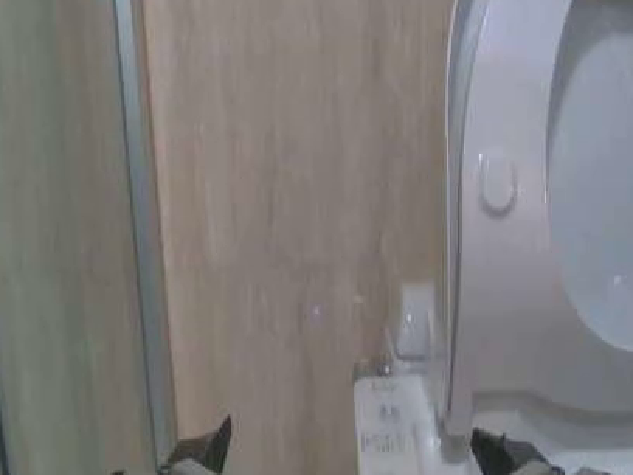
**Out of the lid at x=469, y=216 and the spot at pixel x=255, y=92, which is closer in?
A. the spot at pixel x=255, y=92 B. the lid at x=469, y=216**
B

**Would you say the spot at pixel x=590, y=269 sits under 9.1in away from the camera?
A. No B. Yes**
A

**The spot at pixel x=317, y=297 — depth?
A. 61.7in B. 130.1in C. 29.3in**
C

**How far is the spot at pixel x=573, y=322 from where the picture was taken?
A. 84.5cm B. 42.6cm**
B

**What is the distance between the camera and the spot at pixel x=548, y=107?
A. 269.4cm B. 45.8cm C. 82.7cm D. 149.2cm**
B

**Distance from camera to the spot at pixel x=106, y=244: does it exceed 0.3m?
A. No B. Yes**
B

